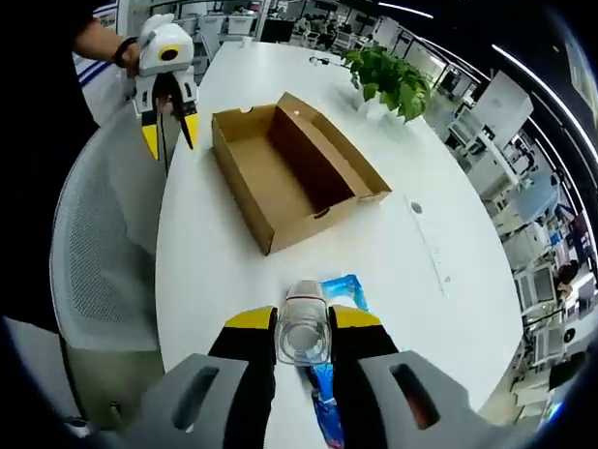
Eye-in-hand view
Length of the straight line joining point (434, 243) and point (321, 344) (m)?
0.493
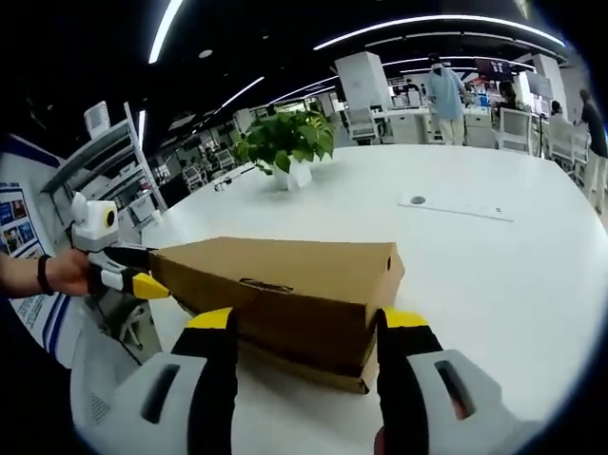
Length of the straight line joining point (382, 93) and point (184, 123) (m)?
6.042
